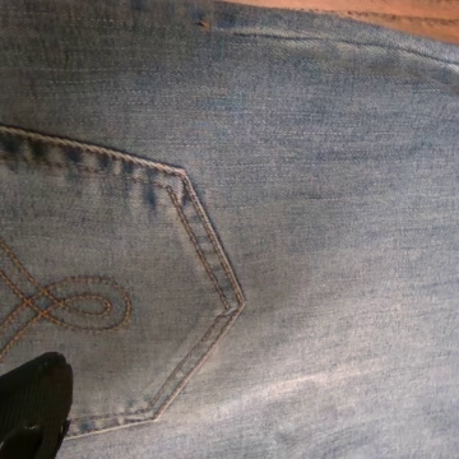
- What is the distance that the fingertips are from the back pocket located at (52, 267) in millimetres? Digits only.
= 105
